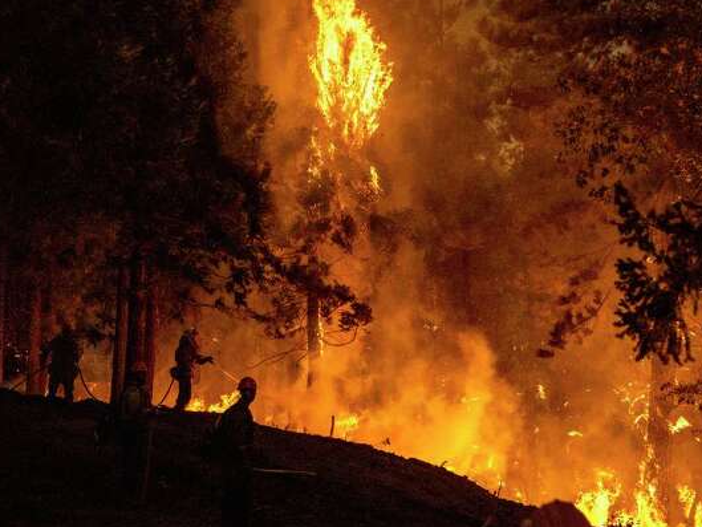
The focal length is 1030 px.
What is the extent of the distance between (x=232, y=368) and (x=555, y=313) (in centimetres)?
1783

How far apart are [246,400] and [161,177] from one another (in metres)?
8.51

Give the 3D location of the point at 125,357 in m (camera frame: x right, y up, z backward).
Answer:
(-5.53, -2.30, -24.95)

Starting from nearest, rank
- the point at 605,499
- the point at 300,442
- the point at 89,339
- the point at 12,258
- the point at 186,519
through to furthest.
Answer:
the point at 186,519 → the point at 300,442 → the point at 12,258 → the point at 89,339 → the point at 605,499

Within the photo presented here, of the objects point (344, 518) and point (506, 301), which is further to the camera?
point (506, 301)

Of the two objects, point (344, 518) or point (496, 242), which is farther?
point (496, 242)

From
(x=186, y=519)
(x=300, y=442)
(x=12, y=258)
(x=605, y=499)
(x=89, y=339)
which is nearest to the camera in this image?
(x=186, y=519)

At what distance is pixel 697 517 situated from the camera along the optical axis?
48.8 meters

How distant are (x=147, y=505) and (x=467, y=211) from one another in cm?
3839

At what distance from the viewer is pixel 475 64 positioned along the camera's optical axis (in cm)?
5466

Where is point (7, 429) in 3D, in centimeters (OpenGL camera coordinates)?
(-584, -282, -1719)

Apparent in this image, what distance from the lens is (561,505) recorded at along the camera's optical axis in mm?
4181

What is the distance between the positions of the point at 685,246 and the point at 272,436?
11421mm

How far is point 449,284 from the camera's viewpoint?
52.0 m

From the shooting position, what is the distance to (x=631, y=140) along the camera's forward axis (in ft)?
61.7

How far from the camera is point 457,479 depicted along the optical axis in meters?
22.0

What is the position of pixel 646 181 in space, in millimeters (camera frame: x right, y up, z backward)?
(6115, 1704, -21775)

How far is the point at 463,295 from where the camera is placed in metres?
51.9

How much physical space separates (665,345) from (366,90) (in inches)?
1501

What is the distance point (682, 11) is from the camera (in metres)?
16.8

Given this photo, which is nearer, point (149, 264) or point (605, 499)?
point (149, 264)

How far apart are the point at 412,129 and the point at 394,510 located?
37.7 metres

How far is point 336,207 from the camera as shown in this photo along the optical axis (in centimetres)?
4575
